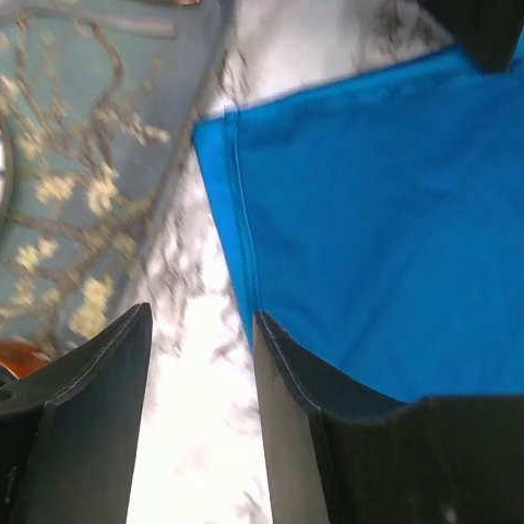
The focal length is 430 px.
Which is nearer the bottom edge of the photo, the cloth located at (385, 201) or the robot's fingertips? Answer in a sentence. The robot's fingertips are nearer the bottom of the photo than the cloth located at (385, 201).
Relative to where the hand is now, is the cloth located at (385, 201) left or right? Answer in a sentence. Compared with the jaws, the cloth located at (385, 201) is off to the right.
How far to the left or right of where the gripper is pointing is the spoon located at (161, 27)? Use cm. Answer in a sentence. The TCP must translate sideways to align with the spoon located at (161, 27), by 3.3 cm to the left.
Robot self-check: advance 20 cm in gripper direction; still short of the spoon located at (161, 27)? Yes.
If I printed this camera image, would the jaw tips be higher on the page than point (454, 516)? Yes.
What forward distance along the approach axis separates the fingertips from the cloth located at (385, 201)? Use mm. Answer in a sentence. The remaining forward travel before the fingers are even with the cloth located at (385, 201) is 132 mm.
